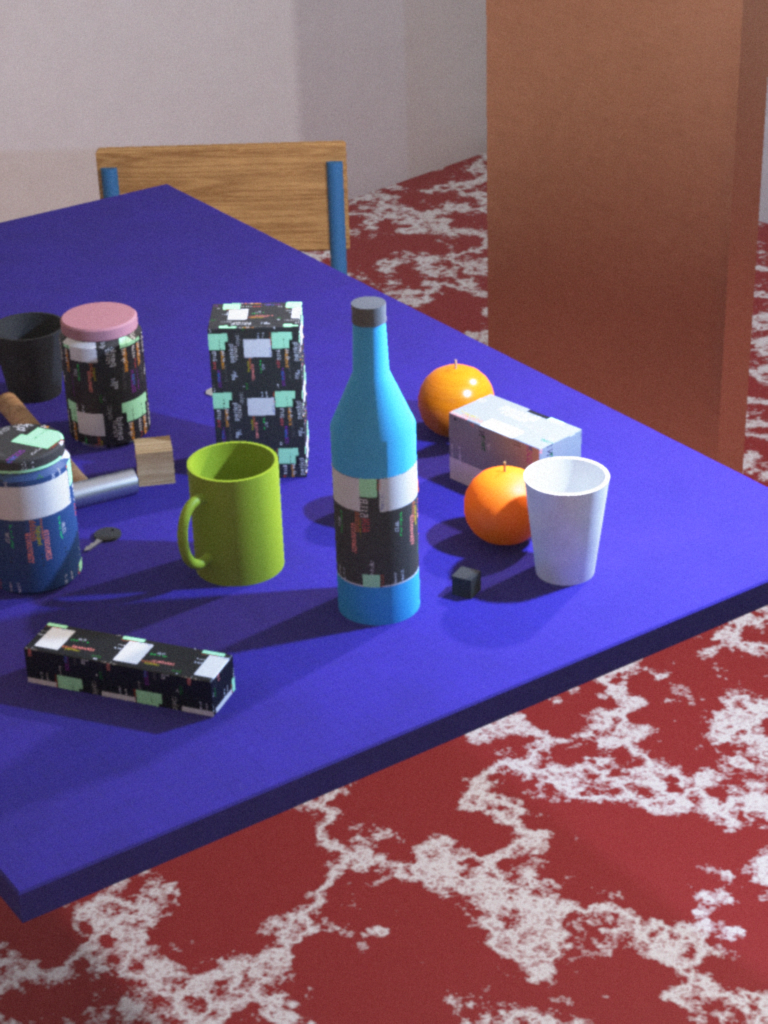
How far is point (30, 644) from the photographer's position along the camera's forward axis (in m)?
1.697

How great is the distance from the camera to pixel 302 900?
2.833 metres

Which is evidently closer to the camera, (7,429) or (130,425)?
(7,429)

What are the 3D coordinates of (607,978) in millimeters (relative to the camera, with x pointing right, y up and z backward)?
(307, -640, -2667)

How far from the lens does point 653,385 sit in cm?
358.3

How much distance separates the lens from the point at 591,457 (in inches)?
81.53

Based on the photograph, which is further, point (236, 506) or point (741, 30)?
point (741, 30)

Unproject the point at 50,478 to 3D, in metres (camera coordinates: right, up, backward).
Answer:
(-0.308, 0.031, -1.796)

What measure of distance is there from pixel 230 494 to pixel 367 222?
372.3cm

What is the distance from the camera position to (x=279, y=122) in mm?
5328

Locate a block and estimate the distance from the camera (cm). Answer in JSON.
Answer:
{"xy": [154, 461], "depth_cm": 203.0}

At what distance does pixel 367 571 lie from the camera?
69.01 inches

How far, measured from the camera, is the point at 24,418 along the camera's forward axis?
2141 millimetres

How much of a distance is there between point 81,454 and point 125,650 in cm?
47.9

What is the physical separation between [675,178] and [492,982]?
4.774ft

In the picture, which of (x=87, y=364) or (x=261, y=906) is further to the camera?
(x=261, y=906)

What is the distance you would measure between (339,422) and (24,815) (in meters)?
0.436

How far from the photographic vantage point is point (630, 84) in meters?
3.395
